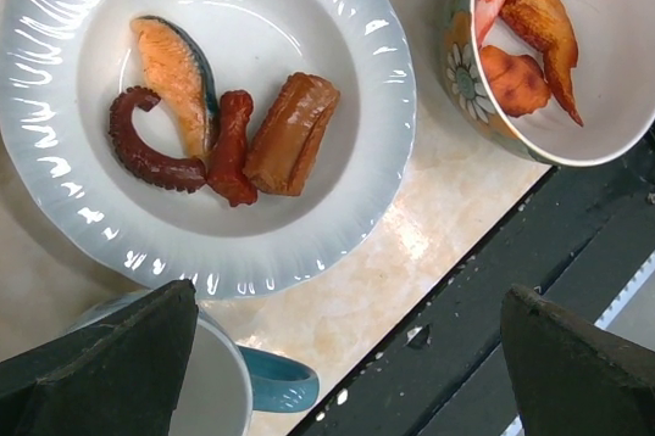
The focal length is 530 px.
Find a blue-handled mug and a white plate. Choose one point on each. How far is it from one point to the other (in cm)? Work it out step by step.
Blue-handled mug: pixel (242, 379), depth ≈ 21.1 cm
White plate: pixel (278, 1), depth ≈ 29.2 cm
Offset in the image plane ≈ 18.7 cm
Depth offset = 29.2 − 21.1 = 8.1 cm
Total distance = √(offset in the image plane² + depth offset²) = √(18.7² + 8.1²) = 20.4 cm
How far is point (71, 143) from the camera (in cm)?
24.7
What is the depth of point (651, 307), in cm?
43.3
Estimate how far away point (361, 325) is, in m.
0.344
